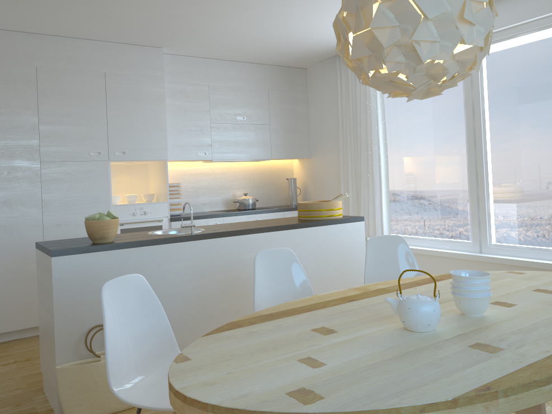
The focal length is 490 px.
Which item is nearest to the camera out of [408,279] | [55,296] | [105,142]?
[408,279]

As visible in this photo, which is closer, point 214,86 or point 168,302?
point 168,302

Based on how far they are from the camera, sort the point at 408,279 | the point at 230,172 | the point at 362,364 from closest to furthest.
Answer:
the point at 362,364 < the point at 408,279 < the point at 230,172

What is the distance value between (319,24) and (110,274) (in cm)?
292

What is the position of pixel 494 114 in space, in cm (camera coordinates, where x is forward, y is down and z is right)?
(426, -81, 190)

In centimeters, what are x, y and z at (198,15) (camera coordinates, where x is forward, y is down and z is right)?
(407, -161, -65)

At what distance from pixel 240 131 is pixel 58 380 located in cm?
358

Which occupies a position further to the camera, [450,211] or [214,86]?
[214,86]

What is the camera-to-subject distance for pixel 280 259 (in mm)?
2805

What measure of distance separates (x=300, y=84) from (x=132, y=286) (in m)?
4.54

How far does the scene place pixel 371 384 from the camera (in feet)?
4.41

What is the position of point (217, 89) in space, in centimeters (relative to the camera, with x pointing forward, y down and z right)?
(555, -134, -67)

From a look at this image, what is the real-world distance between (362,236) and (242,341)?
8.23ft

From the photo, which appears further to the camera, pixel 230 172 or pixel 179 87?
pixel 230 172

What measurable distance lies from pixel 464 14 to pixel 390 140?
12.0ft

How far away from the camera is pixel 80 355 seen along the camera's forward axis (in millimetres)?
2889

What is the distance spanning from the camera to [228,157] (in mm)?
5648

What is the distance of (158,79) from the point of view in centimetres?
496

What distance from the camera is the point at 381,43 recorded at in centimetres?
176

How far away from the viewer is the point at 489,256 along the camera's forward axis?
4300mm

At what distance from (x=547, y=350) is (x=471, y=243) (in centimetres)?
317

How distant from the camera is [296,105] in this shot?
6174 millimetres

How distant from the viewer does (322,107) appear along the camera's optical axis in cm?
604
